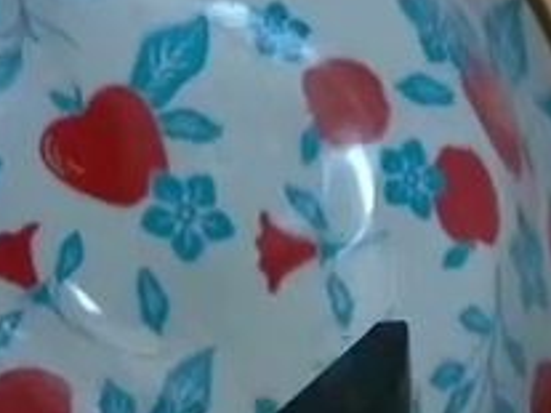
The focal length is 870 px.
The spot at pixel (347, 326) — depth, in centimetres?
14.1 centimetres
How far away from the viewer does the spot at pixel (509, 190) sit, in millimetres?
108 millimetres
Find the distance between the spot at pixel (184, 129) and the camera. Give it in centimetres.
14.2 centimetres
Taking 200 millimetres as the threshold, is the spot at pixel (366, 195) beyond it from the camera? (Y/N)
N
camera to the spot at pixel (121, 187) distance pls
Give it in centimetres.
14.7 centimetres
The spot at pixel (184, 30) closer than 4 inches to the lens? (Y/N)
N
